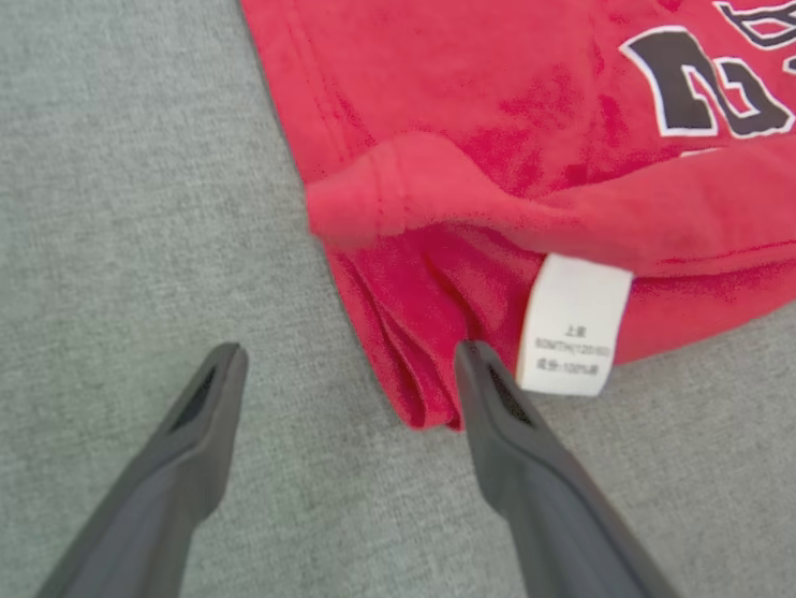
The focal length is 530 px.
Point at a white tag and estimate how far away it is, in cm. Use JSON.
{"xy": [578, 294], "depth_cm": 11.7}
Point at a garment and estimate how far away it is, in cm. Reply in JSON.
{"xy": [607, 85], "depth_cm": 17.8}
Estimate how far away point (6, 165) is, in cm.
12.9
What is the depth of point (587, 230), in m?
0.11
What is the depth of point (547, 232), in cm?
10.5
